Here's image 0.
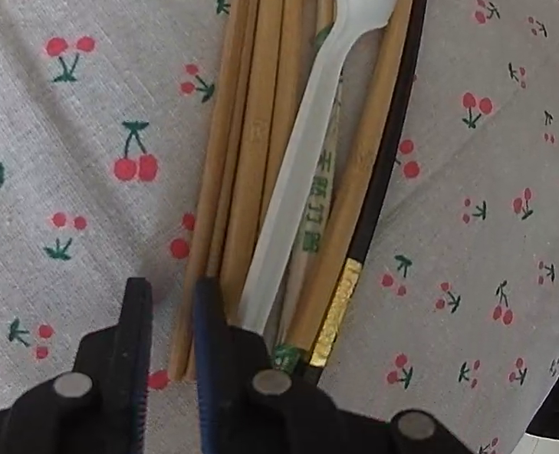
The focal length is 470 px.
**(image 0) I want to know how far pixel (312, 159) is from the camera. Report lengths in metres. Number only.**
0.137

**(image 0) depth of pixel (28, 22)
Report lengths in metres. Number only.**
0.113

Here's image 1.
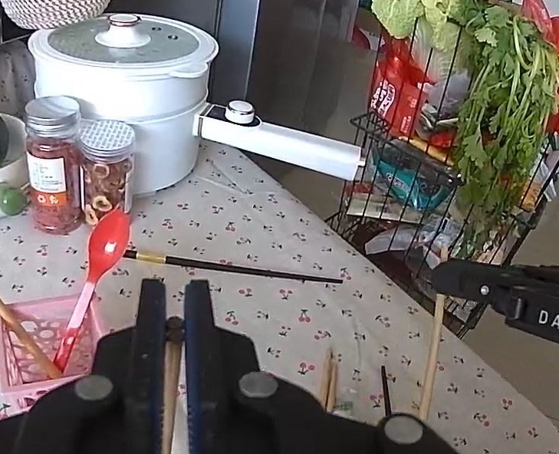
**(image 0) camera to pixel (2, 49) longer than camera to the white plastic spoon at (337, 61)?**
No.

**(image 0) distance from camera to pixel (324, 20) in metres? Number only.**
0.144

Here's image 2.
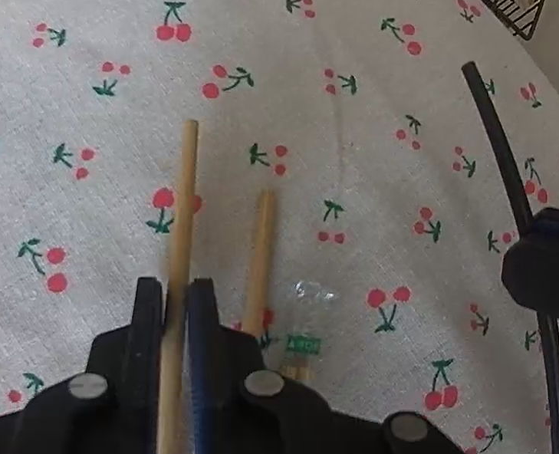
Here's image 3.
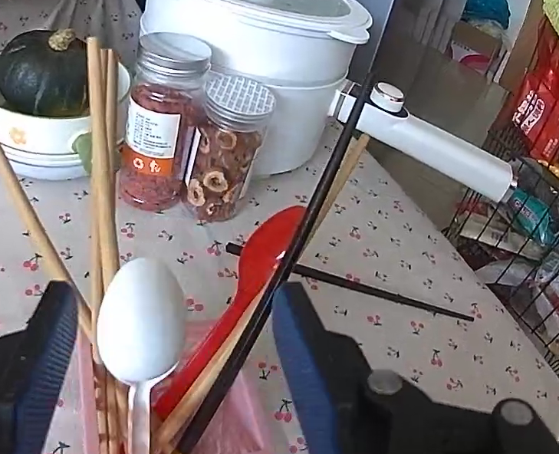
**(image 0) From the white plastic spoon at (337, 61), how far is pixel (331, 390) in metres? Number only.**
0.102

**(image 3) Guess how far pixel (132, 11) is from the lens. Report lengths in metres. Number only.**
0.656

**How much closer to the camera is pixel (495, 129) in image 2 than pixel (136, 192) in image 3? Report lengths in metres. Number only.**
0.285

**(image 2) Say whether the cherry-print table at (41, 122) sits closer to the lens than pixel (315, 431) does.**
No.

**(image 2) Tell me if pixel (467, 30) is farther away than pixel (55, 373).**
Yes.

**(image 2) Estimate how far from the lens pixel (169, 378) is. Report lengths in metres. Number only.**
0.130

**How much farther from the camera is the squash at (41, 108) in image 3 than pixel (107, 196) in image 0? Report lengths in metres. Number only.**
0.231

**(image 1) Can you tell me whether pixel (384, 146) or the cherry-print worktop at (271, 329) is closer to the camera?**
cherry-print worktop at (271, 329)

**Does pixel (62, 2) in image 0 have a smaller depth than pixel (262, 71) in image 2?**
Yes.

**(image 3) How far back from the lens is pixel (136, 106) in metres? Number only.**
0.344

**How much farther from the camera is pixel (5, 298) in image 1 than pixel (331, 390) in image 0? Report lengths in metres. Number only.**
0.256

